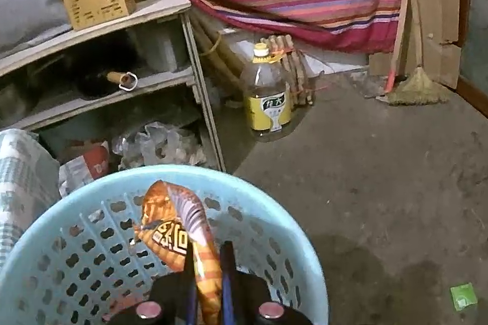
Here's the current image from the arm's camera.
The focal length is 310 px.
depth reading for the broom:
1065 millimeters
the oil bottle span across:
150 millimeters
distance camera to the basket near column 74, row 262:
271 millimeters
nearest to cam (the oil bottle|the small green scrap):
the small green scrap
